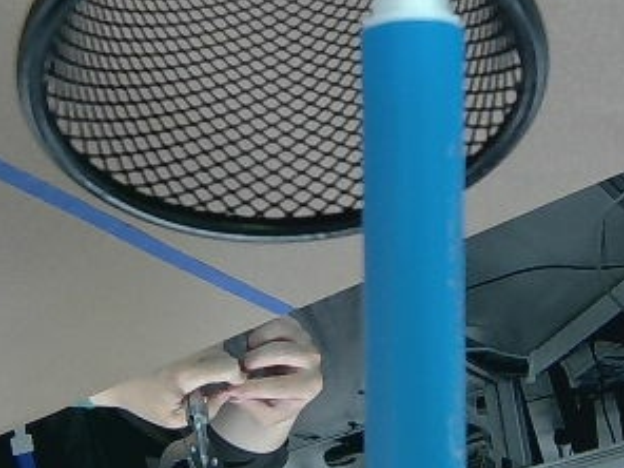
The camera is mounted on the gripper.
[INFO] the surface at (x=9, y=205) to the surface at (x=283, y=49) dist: 17.7 cm.
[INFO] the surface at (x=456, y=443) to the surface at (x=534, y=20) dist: 7.0 cm.
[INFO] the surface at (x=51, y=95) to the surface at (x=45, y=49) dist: 1.6 cm.
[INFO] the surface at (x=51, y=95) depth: 16.7 cm.
